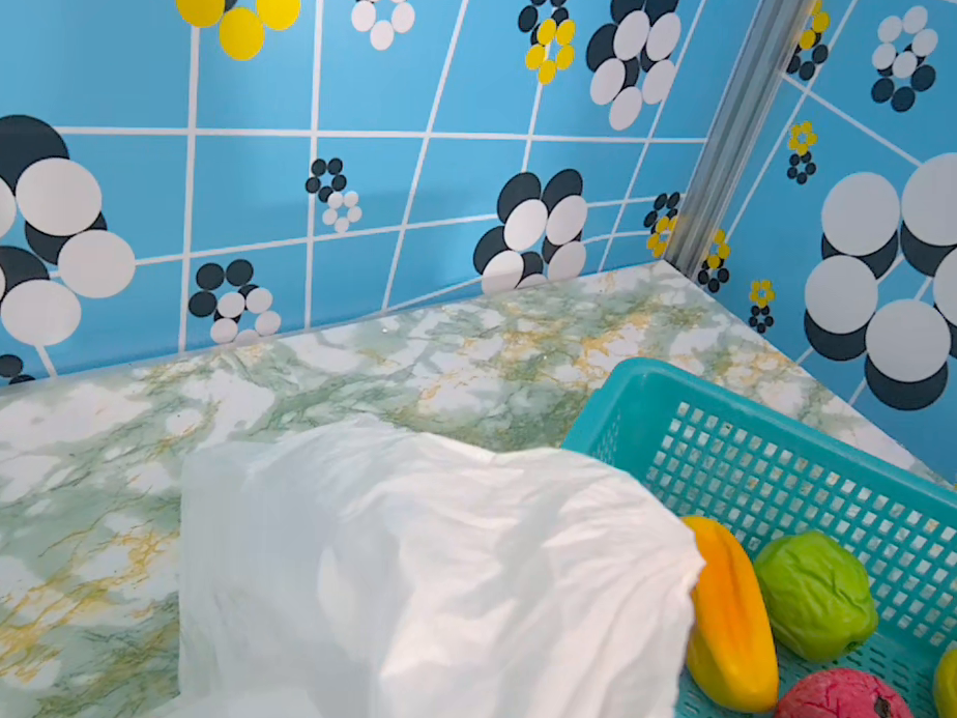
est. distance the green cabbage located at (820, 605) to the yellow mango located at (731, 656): 68 millimetres
